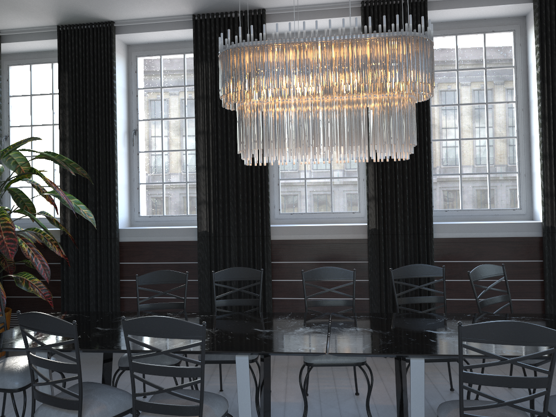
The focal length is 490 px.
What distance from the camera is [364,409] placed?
3.47 metres

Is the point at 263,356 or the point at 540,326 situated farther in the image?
the point at 263,356

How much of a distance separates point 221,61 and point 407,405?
8.01 feet

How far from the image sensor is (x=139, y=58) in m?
5.32

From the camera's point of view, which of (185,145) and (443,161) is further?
(185,145)

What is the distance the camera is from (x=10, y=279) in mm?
5203

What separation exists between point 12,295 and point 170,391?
3.69m

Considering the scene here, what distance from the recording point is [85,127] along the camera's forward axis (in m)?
4.96

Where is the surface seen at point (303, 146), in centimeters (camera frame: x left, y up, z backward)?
(-14, 35, -278)

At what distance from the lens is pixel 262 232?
4773mm

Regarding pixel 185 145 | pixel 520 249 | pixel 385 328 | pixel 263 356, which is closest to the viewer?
pixel 385 328

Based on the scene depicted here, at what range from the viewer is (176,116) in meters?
5.28

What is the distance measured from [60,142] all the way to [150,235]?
1.33 m

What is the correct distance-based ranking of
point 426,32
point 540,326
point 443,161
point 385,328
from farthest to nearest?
point 443,161 → point 385,328 → point 426,32 → point 540,326

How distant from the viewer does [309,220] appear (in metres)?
5.06

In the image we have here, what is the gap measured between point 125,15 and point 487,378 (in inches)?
173

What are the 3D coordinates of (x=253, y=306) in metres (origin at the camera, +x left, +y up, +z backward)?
(0.23, -0.94, -4.76)

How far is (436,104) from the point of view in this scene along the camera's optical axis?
4.87 meters

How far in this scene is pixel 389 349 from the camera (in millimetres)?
2518

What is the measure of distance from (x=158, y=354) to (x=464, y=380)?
1347 millimetres

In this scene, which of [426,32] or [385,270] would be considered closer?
[426,32]

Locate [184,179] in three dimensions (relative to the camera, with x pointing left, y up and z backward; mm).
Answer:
(1004, 317, -5275)

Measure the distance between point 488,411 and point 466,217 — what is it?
2.82 meters
